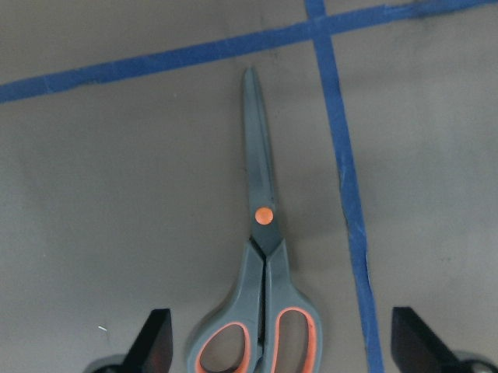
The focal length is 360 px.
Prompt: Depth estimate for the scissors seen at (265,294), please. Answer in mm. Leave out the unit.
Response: 211

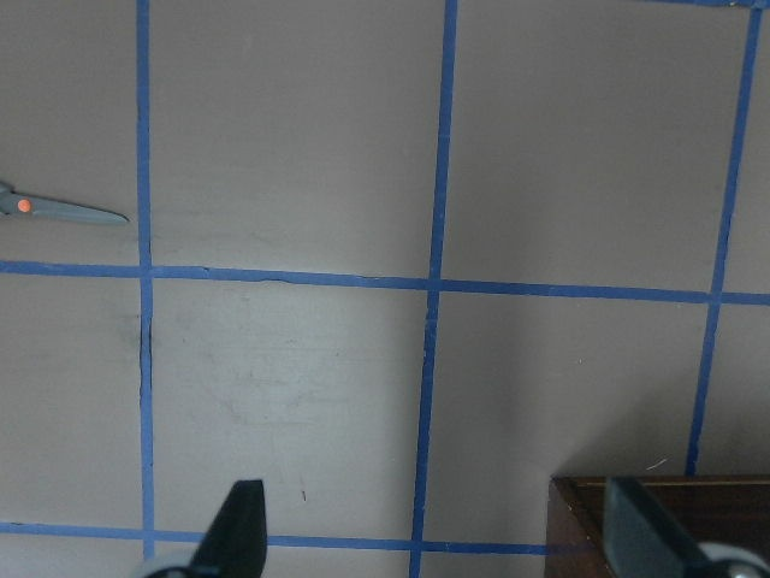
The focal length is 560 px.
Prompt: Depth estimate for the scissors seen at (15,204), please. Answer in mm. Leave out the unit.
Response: 451

